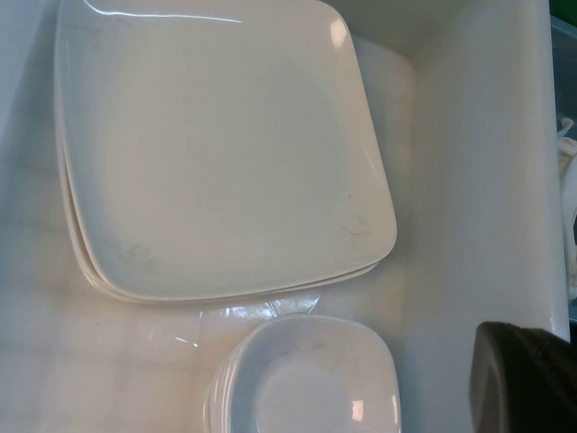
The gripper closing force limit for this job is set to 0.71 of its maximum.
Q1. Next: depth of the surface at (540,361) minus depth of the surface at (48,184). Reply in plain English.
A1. Approximately -29.7 cm.

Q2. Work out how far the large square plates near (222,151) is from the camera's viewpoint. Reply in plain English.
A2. Roughly 41.7 cm.

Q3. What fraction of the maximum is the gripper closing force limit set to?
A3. 0.71 of the maximum

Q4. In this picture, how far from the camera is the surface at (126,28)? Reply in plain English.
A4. Its depth is about 40.8 cm.

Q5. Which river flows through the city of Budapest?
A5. The Danube

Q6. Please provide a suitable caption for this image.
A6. White square dishes stacked in a pale bin.

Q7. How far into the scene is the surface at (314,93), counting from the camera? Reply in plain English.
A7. Estimated at 46.4 cm.

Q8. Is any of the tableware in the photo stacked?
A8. Yes, some of the tableware is stacked.

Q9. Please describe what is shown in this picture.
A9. The picture shows a stack of square white plates and a stack of smaller white bowls resting inside a pale container, with a dark object at the lower right edge.

